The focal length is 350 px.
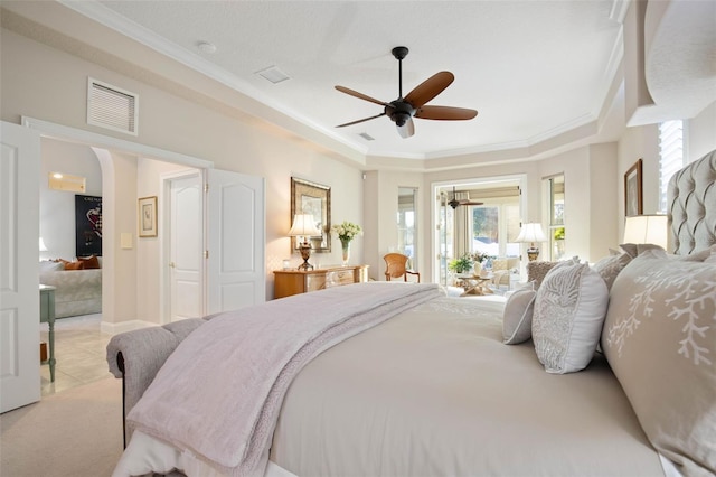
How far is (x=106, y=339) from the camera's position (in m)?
4.21

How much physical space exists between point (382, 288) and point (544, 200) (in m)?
4.61

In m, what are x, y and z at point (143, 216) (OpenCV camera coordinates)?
(-2.95, -0.30, 4.75)

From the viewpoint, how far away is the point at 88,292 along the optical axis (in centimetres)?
564

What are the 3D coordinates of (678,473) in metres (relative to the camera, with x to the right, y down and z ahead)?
(0.64, 0.47, 0.69)

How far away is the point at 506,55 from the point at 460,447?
10.8 feet

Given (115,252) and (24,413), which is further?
(115,252)

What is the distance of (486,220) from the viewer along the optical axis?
30.8 feet

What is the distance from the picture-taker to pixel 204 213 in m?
3.62

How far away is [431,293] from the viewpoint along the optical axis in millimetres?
2488

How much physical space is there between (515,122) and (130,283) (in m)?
5.71

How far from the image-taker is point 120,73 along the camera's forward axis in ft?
9.62

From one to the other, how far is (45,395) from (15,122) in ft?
6.59

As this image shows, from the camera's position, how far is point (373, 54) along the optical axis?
3086 mm

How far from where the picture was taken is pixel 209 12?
257 cm

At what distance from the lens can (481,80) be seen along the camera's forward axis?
11.7ft

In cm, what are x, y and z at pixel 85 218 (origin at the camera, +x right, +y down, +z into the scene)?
(-597, -43, 756)

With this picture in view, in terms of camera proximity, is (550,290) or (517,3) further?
(517,3)

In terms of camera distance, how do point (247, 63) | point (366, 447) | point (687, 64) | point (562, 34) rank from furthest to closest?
point (247, 63), point (562, 34), point (687, 64), point (366, 447)

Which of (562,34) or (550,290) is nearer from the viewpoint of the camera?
(550,290)

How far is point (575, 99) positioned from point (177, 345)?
183 inches

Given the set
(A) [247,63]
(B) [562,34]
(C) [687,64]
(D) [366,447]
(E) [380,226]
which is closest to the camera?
(D) [366,447]

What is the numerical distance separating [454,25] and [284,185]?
2.79m
